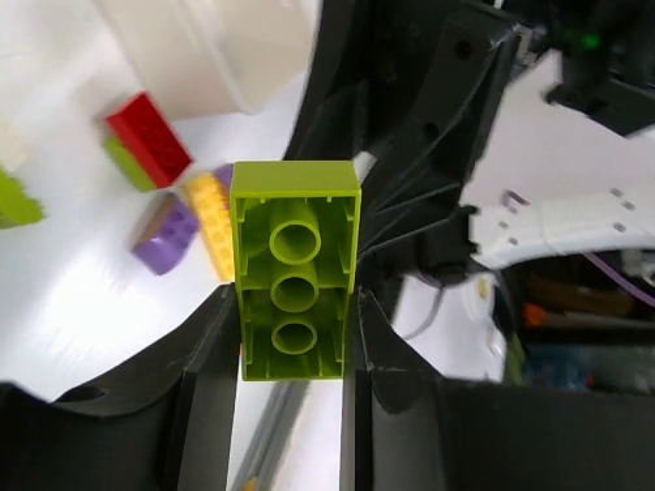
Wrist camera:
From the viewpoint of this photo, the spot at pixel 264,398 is 3.7 inches away.
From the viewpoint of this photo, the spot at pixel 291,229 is 5.3 inches away.
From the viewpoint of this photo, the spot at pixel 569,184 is 34.7 inches away.
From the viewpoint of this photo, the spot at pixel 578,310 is 165.1 inches away.
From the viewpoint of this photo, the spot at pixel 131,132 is 13.7 inches away.
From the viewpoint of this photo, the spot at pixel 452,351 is 35.2 inches away.
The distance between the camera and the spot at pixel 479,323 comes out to 40.1 inches.
